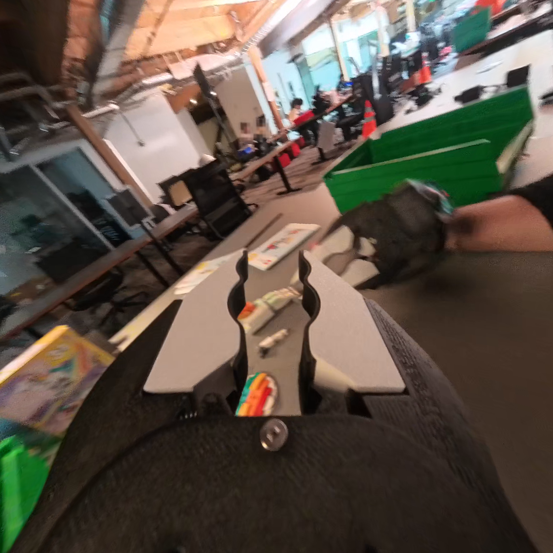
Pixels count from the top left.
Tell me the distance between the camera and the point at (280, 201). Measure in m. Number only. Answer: 0.864
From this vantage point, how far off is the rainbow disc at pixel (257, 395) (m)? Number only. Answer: 0.264
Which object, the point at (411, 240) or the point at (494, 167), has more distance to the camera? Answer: point at (494, 167)
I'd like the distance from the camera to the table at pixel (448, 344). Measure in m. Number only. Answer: 0.226
